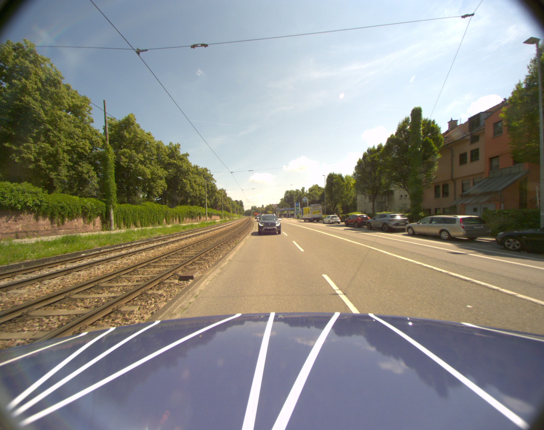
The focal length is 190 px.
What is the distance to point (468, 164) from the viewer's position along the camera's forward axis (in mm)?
18498

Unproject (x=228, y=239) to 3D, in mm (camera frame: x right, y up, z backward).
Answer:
(-3291, -1615, -14093)

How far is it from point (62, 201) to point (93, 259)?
11160 millimetres

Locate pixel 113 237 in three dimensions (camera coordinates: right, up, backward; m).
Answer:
(-9.92, -1.28, -11.87)

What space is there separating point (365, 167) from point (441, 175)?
805 cm

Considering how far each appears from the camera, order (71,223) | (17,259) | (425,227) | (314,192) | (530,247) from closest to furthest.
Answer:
(17,259)
(530,247)
(425,227)
(71,223)
(314,192)

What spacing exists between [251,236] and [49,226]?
14480 mm

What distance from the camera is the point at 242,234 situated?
17328 millimetres

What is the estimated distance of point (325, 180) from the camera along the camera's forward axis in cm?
4248

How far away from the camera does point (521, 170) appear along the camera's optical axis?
1386cm

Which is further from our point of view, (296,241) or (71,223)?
(71,223)

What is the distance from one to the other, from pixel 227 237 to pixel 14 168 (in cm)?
1803

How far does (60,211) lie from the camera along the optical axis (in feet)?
46.5

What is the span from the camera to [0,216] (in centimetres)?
1130

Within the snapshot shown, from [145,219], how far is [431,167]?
32.2 meters

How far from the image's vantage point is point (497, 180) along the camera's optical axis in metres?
15.1

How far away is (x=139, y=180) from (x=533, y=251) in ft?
123

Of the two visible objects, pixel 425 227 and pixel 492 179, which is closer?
pixel 425 227

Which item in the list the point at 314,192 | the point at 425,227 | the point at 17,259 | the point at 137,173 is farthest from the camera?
the point at 314,192

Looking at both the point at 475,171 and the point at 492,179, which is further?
the point at 475,171

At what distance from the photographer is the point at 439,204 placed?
73.2 ft

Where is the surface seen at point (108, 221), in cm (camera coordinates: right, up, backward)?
(-1574, -42, -1831)

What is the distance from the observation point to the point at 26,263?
6500 millimetres
